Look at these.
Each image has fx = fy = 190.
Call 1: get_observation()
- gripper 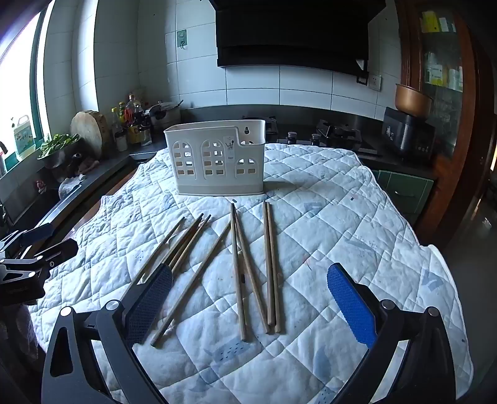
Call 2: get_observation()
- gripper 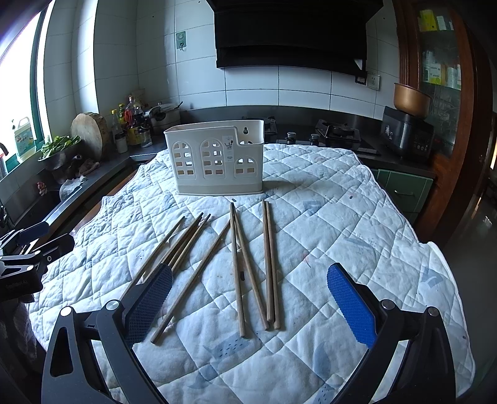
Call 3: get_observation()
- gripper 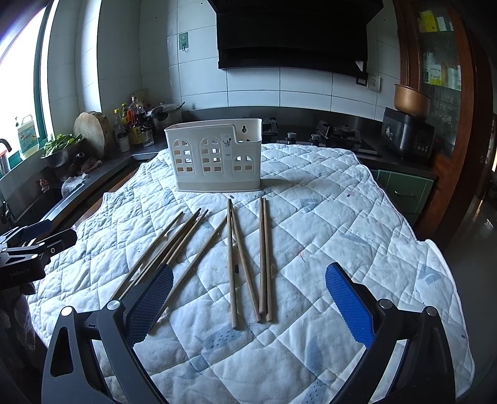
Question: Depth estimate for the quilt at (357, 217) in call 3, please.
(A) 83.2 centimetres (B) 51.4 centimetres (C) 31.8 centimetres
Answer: (C)

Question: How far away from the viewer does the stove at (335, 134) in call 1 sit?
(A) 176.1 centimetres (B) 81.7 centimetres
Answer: (B)

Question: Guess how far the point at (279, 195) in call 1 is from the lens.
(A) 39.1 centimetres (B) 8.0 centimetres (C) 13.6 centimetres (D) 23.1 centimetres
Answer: (A)

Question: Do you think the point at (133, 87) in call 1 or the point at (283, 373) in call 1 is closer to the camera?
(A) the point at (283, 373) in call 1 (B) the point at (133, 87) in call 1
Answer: (A)

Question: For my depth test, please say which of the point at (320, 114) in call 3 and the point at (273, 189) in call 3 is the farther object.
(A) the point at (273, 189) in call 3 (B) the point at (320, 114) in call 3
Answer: (B)

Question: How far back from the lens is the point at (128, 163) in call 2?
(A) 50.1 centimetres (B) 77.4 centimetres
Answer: (B)

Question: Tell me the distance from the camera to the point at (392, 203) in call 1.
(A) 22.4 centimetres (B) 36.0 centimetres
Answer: (B)

